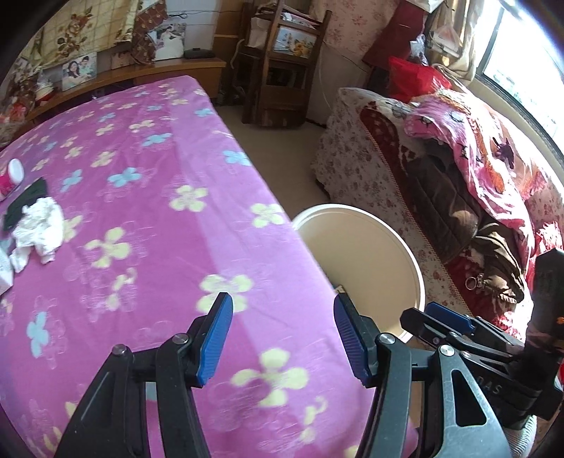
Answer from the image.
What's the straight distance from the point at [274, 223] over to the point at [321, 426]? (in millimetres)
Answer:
roughly 182 mm
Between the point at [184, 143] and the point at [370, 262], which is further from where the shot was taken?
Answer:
the point at [370, 262]
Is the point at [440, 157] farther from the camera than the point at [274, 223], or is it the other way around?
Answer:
the point at [440, 157]
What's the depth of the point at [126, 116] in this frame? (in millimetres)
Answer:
roughly 282 mm
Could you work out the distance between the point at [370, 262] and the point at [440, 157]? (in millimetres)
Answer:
roughly 334 mm
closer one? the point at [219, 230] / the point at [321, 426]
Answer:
the point at [321, 426]
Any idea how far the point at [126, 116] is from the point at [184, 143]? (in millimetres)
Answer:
roughly 199 mm
